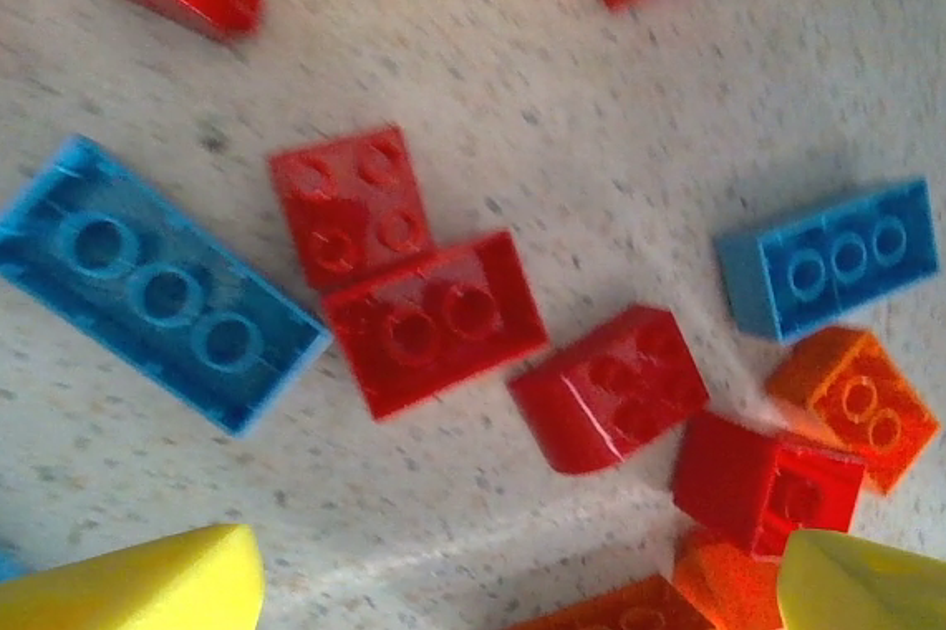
(1) If someone named the wrong side of the long blue brick @ x=154, y=305 for the small blue brick @ x=830, y=259 from the camera's view, which side would the error say: right or left?
1) right 2) left
Solution: 2) left
(2) If the arm carries something sideways from the small blue brick @ x=830, y=259 to the long blue brick @ x=154, y=305, which direction does it move across the picture, left or right?
1) right 2) left
Solution: 2) left
